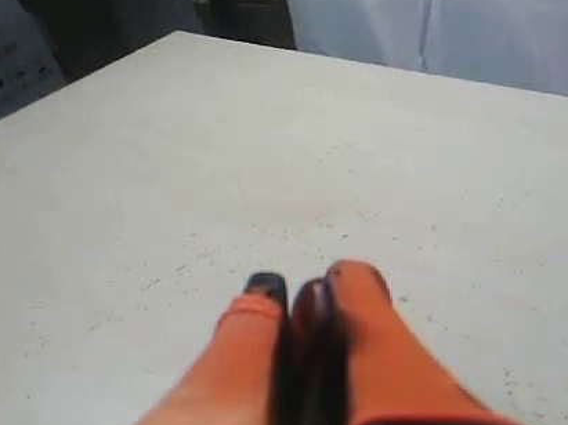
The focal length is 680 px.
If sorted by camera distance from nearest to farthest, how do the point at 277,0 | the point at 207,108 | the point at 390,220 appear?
the point at 390,220, the point at 207,108, the point at 277,0

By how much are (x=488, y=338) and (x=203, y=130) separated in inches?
12.61

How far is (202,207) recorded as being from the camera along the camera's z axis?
0.479 m

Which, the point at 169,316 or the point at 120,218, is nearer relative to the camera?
the point at 169,316

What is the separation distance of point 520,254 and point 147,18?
4.479 feet

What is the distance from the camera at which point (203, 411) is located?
0.251 ft

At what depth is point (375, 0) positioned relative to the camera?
28.32 inches

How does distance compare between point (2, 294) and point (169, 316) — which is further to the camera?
point (2, 294)

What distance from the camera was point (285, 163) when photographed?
50.2cm

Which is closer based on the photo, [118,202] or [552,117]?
[552,117]

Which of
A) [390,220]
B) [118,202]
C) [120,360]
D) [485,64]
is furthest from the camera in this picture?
[485,64]

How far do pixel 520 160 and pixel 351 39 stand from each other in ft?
1.236

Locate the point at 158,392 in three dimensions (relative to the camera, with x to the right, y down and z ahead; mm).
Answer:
(-62, 89, 353)

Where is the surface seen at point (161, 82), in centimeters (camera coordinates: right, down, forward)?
(-12.5, -13.2, 68.3)

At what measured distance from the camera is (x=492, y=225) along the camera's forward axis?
1.294 ft

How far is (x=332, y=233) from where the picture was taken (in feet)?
1.385

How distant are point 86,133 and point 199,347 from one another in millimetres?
318

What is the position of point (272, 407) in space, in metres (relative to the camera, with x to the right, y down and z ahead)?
(-0.001, 0.022, 0.081)

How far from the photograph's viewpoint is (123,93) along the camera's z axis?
0.681 meters

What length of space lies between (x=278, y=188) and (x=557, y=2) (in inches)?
12.65

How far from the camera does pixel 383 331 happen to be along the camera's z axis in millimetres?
95

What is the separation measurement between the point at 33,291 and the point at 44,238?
59mm

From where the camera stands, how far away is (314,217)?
0.441 metres
